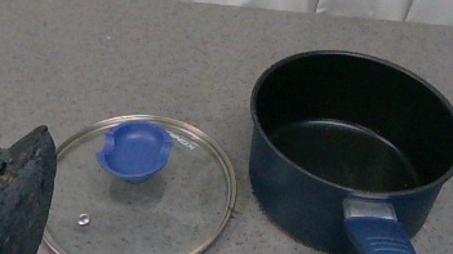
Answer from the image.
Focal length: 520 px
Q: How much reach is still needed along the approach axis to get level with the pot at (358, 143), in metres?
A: Around 0.305 m
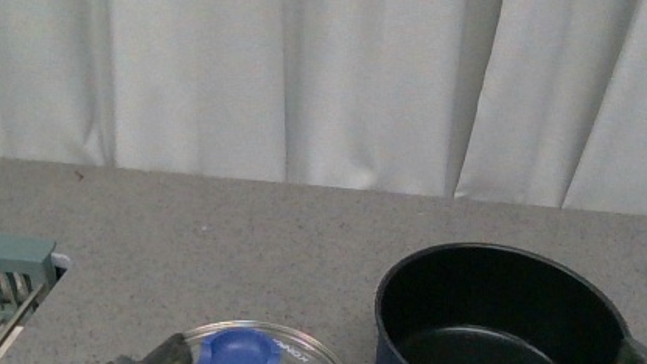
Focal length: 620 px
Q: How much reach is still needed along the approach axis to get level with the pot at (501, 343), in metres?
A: Around 0.319 m
